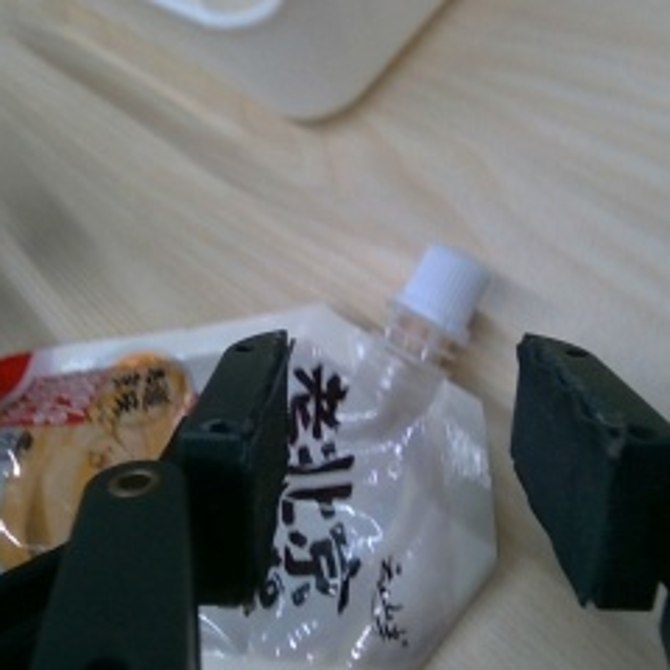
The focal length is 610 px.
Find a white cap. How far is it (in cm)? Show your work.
Position in the image: (448, 283)
Edge pixels: (431, 319), (470, 258)
Size in the image = sqrt((470 - 431)^2 + (319 - 258)^2) = 72 px
Actual size ≈ 1.7 cm
Distance = focal length * actual size / size in the image = 610 * 1.7 / 72 = 14.4 cm
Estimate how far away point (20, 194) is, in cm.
24.4
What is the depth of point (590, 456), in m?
0.075
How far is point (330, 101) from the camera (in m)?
0.189
